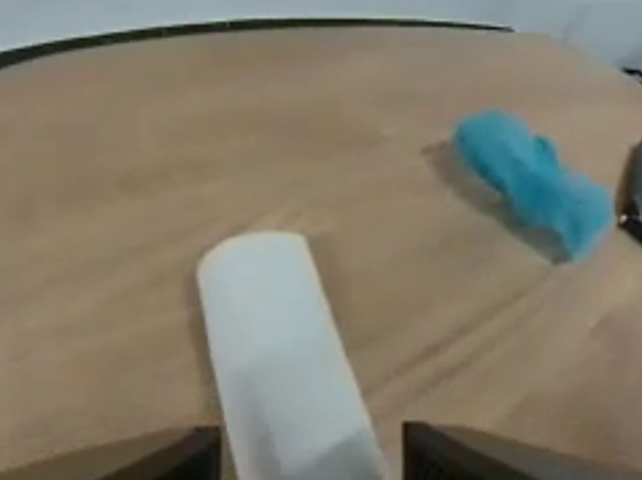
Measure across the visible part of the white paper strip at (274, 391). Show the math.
True size ≈ 4.5 cm
Edges: (219, 407), (351, 370)
Size in pixels = sqrt((351 - 219)^2 + (407 - 370)^2) = 137 px
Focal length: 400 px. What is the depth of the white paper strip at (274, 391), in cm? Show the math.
Depth = focal length * true size / size in pixels = 400 * 4.5 / 137 = 13.1 cm
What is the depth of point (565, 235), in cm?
21.3
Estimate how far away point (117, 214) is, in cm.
18.0
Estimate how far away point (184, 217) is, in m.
0.187
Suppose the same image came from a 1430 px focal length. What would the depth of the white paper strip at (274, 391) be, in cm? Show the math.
Depth = focal length * true size / size in pixels = 1430 * 4.5 / 137 = 47.0 cm
